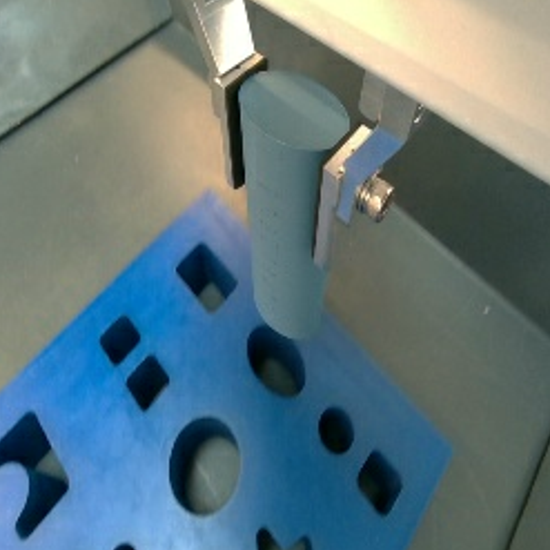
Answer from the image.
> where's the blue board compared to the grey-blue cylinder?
the blue board is under the grey-blue cylinder.
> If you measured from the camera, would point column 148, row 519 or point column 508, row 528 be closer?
Point column 148, row 519, it seems.
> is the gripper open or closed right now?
closed around a cylinder
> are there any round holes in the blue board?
yes, the blue board has some round holes.
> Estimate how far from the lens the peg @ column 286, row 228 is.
13.3 centimeters or so.
